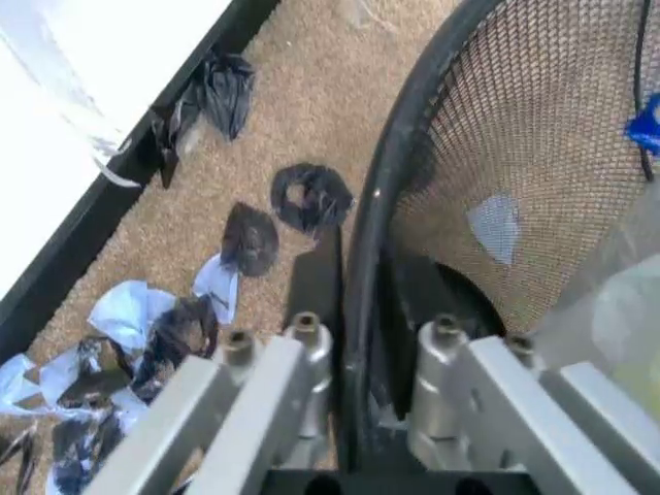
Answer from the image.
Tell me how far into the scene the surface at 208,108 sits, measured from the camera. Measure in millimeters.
Maybe 352 mm.
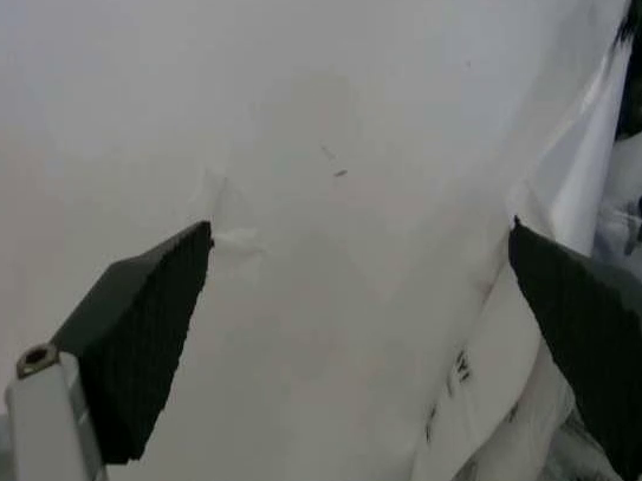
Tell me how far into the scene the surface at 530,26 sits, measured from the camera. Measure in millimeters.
Maybe 377 mm.
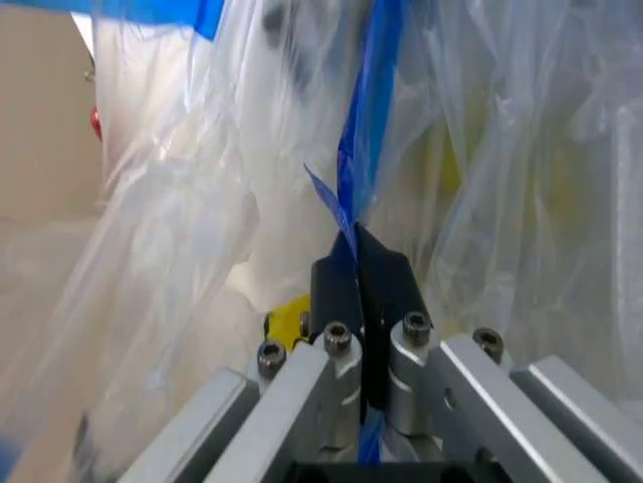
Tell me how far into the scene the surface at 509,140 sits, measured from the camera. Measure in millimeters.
Maybe 172 mm.
